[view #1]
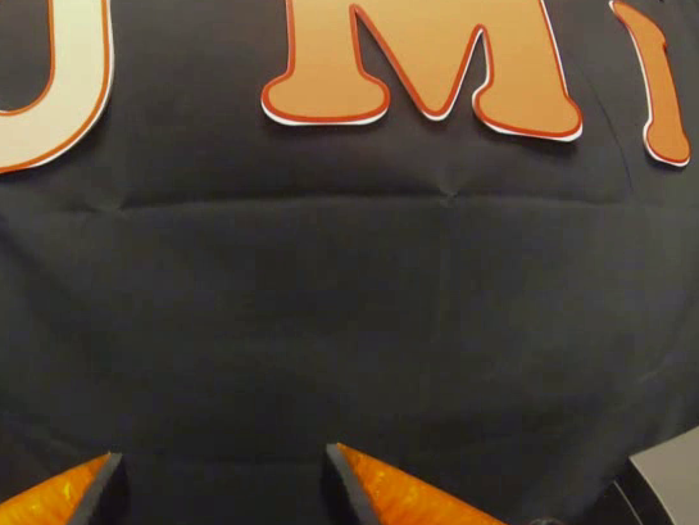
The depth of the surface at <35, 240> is 34.8 cm.
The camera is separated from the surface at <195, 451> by 44.5 cm.
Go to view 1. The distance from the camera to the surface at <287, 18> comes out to 32.6 cm.
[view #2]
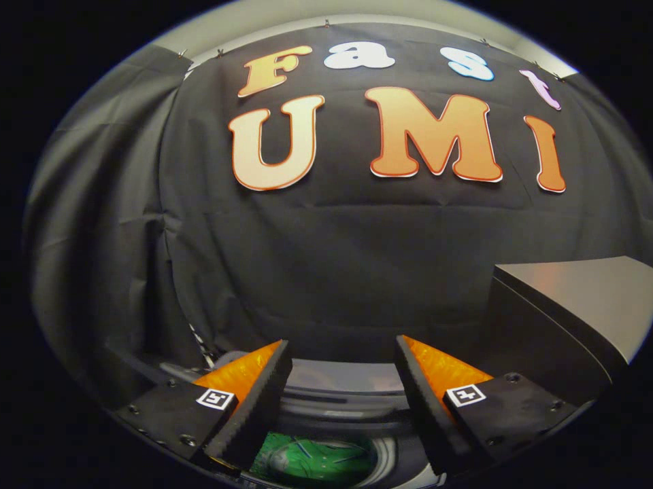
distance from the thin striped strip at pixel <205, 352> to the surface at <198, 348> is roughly 2.8 cm
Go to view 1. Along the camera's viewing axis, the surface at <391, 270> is 41.2 cm out.
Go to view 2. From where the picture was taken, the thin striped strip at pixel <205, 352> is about 65.9 cm away.
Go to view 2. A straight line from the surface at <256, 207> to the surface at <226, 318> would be 44.8 cm long.
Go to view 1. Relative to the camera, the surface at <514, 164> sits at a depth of 40.3 cm.
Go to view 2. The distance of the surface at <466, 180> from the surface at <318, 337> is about 64.6 cm.
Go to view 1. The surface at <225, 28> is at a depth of 32.4 cm.
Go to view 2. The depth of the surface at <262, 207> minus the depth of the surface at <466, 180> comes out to 14.3 cm.
